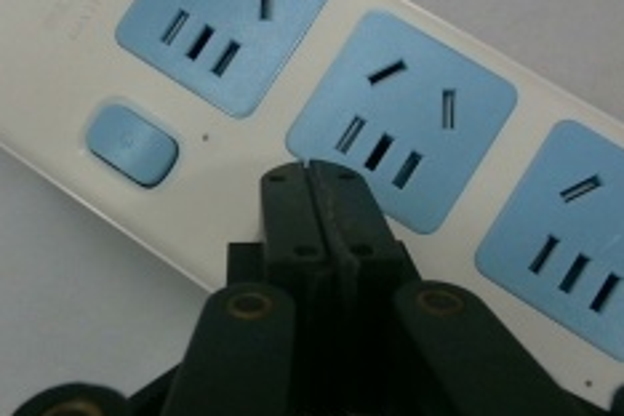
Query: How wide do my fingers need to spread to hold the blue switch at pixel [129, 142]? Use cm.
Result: 1.1 centimetres
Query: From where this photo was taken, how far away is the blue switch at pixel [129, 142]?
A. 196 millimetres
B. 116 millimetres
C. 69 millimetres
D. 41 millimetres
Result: B. 116 millimetres
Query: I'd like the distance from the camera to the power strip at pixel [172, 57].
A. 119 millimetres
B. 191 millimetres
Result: A. 119 millimetres
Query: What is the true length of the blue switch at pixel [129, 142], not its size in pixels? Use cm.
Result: 1.8 centimetres
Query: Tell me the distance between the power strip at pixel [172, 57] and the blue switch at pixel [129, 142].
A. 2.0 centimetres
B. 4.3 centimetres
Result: A. 2.0 centimetres
